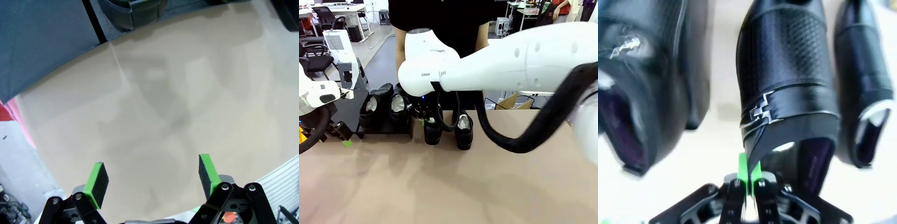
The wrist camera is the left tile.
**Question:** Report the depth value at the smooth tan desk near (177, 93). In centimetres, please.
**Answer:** 27.9 centimetres.

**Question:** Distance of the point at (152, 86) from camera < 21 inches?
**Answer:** Yep.

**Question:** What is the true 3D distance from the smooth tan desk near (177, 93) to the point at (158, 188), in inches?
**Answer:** 7.7 inches.

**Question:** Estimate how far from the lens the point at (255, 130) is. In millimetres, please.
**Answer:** 294 millimetres.

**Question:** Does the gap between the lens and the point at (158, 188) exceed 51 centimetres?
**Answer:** Nope.

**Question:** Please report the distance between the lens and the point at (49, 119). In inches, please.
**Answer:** 11.4 inches.

